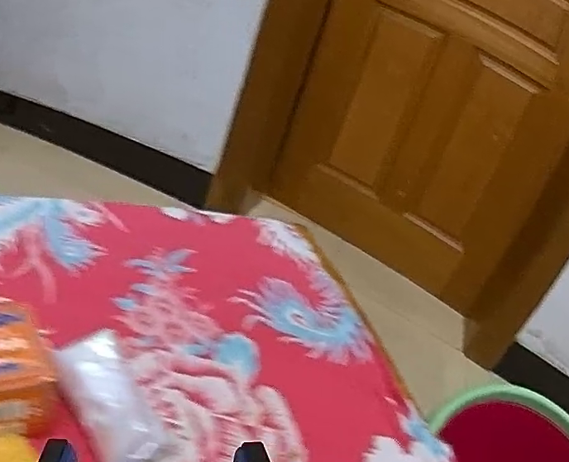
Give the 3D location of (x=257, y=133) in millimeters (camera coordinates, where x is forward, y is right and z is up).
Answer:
(1384, -66, 267)

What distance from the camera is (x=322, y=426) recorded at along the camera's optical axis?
0.28 m

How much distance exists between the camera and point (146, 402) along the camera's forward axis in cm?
22.2

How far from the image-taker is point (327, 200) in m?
1.66

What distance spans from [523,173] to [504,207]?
0.398 feet

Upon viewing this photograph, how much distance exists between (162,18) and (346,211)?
0.81m

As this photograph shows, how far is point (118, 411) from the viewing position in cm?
20.3

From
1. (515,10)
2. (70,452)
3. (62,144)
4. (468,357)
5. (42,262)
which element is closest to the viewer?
(70,452)

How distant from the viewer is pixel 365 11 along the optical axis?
141.9cm

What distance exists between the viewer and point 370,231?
164.6cm

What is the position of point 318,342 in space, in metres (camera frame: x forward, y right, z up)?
(0.337, 0.024, -0.073)

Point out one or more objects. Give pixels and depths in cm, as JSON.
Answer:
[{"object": "white plastic bag", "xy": [110, 398], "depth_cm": 20.6}, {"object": "wooden door", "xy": [486, 6], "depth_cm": 128.1}]

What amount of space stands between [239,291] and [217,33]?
1132 millimetres

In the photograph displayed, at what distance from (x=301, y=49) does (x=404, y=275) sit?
771 mm

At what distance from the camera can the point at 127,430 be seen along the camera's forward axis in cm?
19.7

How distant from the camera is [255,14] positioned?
1.26 m

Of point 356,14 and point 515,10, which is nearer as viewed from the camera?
point 515,10

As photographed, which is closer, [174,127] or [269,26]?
[269,26]
